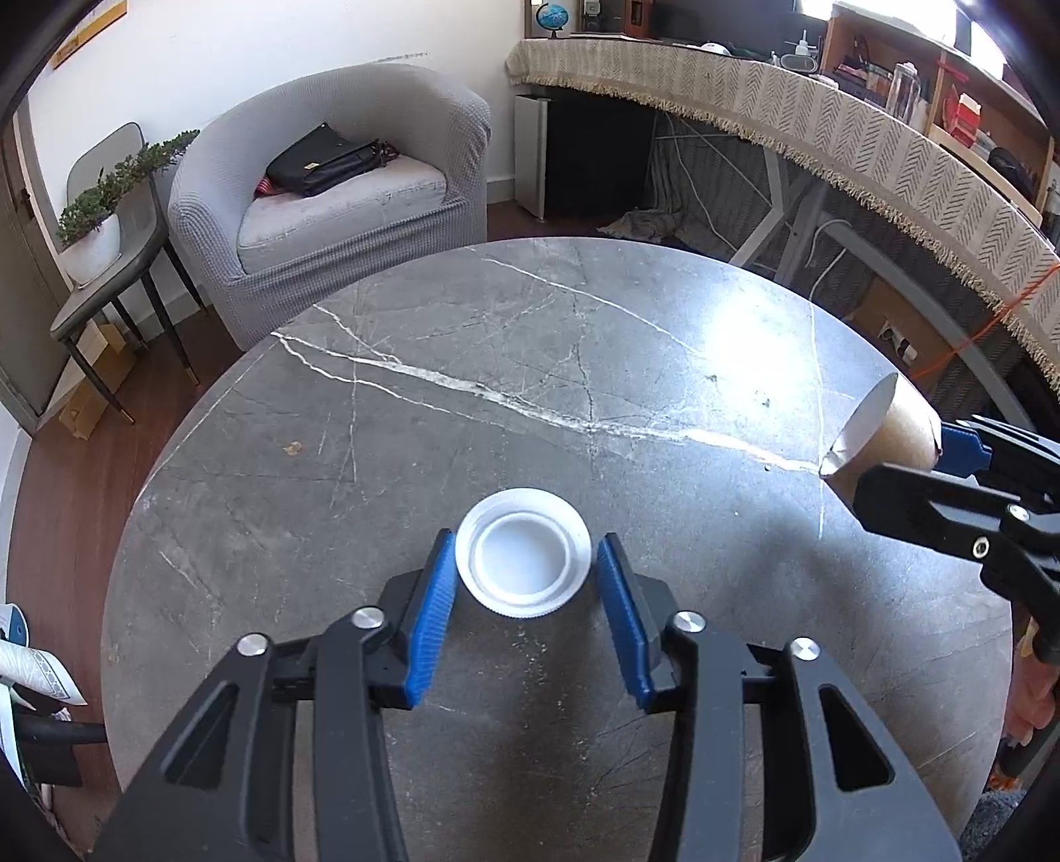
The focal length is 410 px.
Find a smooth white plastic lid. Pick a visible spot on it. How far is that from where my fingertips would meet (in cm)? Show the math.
Where the fingertips would meet: pixel (525, 545), depth ≈ 13.1 cm
Smooth white plastic lid: pixel (524, 559), depth ≈ 12.1 cm
Ahead = object depth - fingertip depth = 12.1 - 13.1 = -1.0 cm
Right of the fingertips ≈ 0.0 cm
Down from the fingertips ≈ 0.2 cm
Total distance = √(ahead² + right² + down²) = √((-1.0)² + 0.0² + 0.2²) = 1.0 cm
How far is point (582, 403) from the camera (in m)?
0.165
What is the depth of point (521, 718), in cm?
9.8
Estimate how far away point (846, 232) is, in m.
0.652
